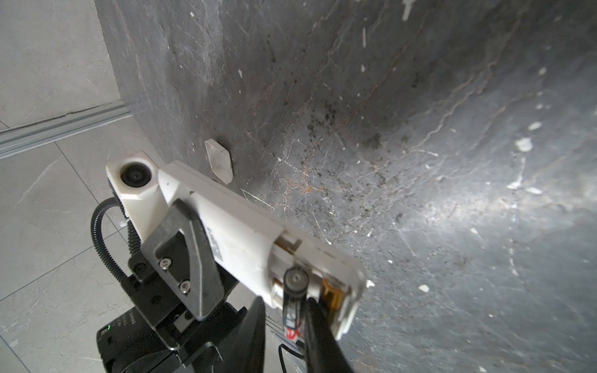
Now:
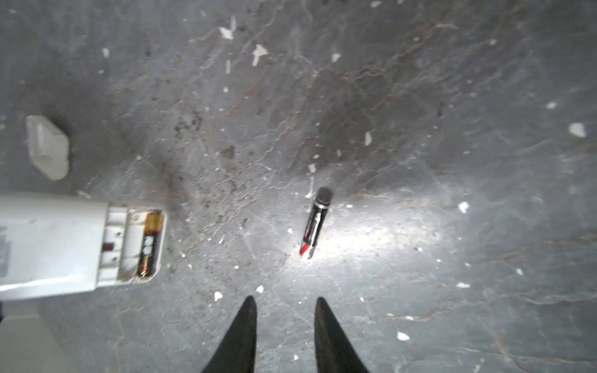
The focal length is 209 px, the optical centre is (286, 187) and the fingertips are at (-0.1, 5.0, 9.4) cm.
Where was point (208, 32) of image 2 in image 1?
[334, 5]
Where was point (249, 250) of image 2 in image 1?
[407, 247]
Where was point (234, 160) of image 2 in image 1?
[380, 150]
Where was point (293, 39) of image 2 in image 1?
out of view
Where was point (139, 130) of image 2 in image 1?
[276, 135]
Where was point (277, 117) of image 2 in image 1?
[449, 83]
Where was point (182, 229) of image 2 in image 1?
[326, 220]
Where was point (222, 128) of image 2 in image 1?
[362, 116]
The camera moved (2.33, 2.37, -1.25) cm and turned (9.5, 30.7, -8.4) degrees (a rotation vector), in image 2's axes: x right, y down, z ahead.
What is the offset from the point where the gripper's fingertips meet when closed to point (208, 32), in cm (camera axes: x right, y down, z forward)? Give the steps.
In image 1: (334, 5)
Lens distortion: small
With the camera's turn undone = (334, 5) rotated by (-9.5, -30.7, 8.4) degrees = (242, 59)
Shift in x = 242 - 208 = 34 px
Pixels from centre = 242 - 286 = -44 px
Depth = (focal length · move right - pixels from centre · move ahead) / shift = (209 · 2.33 - (-44) · (-1.25)) / 34 = (486.97 - 55) / 34 = 431.97 / 34 = 12.7 cm
Right of the camera ≈ -4.7 cm
Down from the camera ≈ -8.8 cm
Offset = (right, down, depth) - fingertips = (-4.7, -8.8, 12.7) - (-0.1, 5.0, 9.4) = (-4.6, -13.8, 3.3) cm
Is that point where the fingertips would close? no
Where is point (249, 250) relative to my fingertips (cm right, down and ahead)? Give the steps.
In image 1: (407, 247)
Lens distortion: small
With the camera's turn undone = (407, 247) rotated by (-9.5, -30.7, 8.4) degrees = (276, 285)
Shift in y = 285 - 250 = 35 px
Pixels from centre = 285 - 187 = 98 px
Depth = (focal length · move down - pixels from centre · move ahead) / shift = (209 · 2.37 - 98 · (-1.25)) / 35 = (495.33 - (-122.5)) / 35 = 617.83 / 35 = 17.7 cm
Right of the camera ≈ -3.1 cm
Down from the camera ≈ 5.0 cm
Offset = (right, down, depth) - fingertips = (-3.1, 5.0, 17.7) - (-0.1, 5.0, 9.4) = (-3.0, 0.0, 8.3) cm
Is that point where the fingertips would close? no
